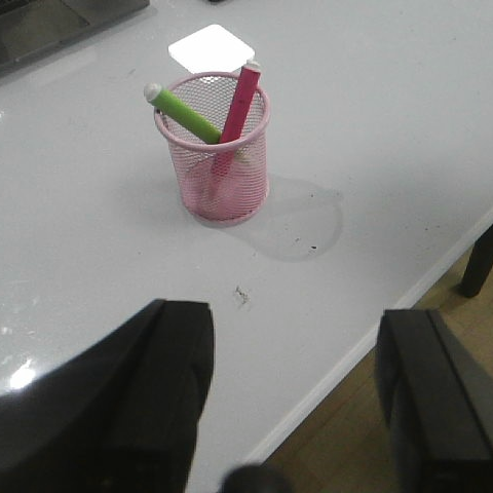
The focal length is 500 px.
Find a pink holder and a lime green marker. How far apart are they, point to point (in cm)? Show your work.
Pink holder: pixel (221, 177), depth ~ 39.8 cm
Lime green marker: pixel (157, 97), depth ~ 37.1 cm
Gap across the image ~ 7.0 cm
Depth gap = 39.8 - 37.1 = 2.7 cm
Distance = sqrt(gap across the image**2 + depth gap**2) = sqrt(7.0**2 + 2.7**2) = 7.5 cm
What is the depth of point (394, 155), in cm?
49.8
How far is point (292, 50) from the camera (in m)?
0.594
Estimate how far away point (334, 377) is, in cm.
36.8
